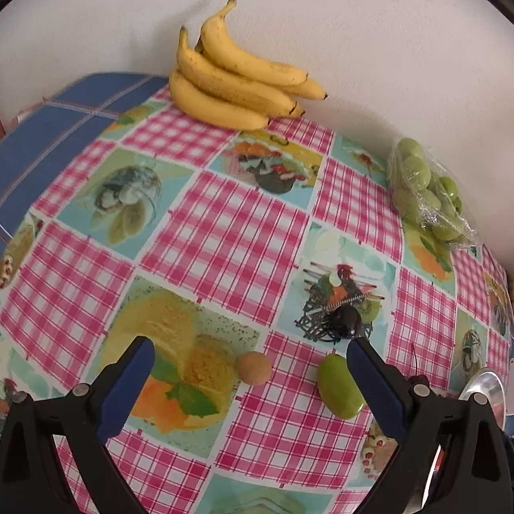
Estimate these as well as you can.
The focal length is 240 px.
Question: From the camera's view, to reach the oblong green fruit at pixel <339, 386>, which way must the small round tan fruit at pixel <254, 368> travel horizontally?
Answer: Right.

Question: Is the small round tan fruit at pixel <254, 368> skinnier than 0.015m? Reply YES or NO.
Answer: NO.

